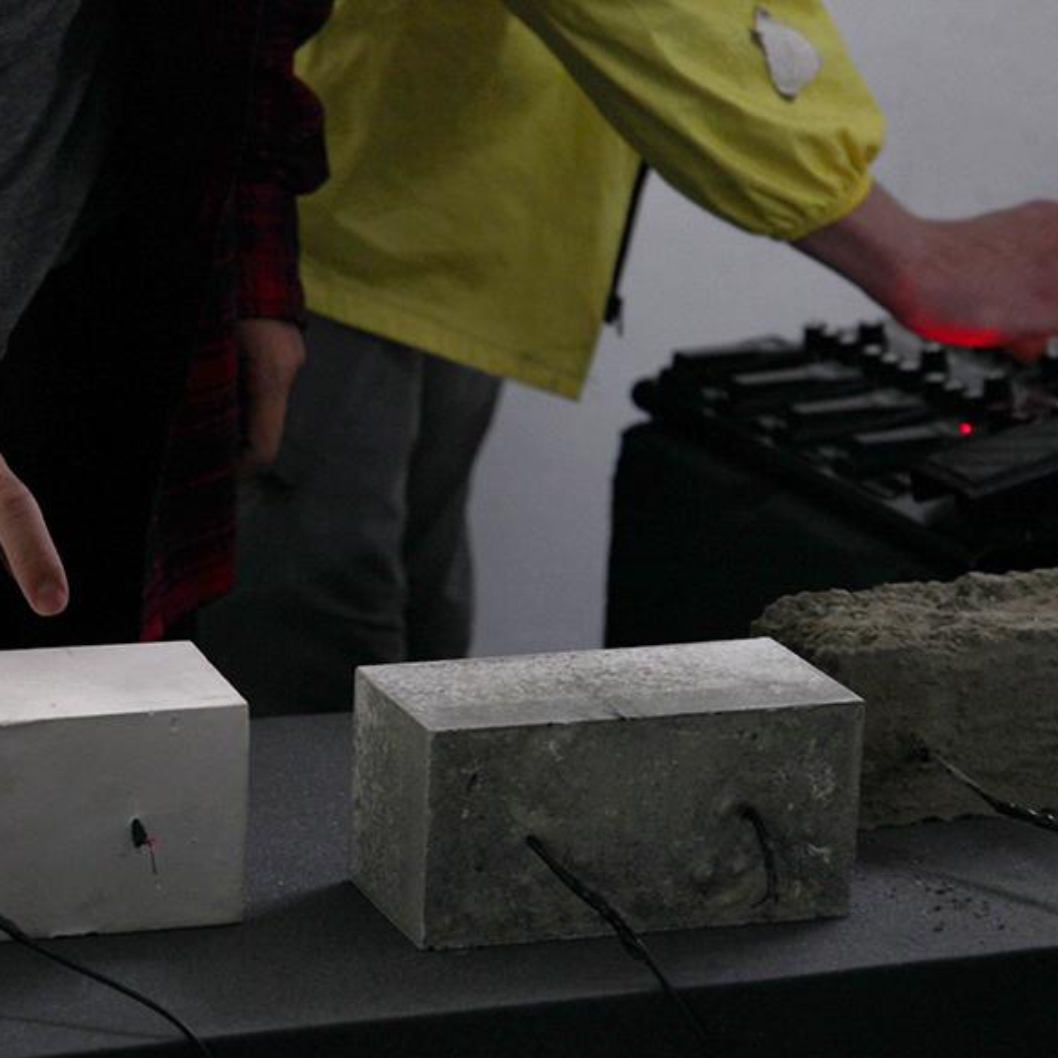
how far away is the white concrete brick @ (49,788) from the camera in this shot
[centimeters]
147 centimeters
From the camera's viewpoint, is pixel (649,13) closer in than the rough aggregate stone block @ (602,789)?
no
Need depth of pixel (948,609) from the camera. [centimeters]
168 centimeters
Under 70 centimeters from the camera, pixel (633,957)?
no
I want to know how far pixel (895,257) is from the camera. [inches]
80 inches
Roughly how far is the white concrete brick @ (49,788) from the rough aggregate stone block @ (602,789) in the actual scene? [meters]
0.23 meters
